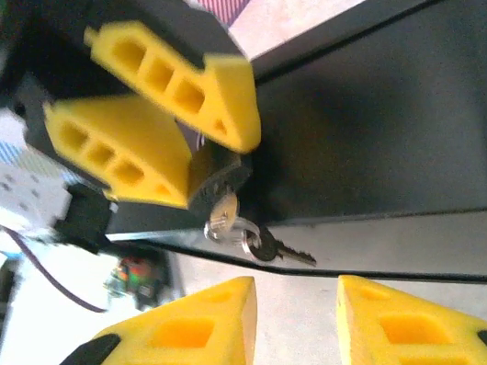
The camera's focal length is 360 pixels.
(1) If we only count the gripper's forward direction, how far is the key at x=270, y=249 from the fingertips, in inches? Digits only.
Solution: 1.6
(2) side-to-side offset of the key at x=270, y=249 from fingertips
(Unit: inches)
Solution: 0.4 left
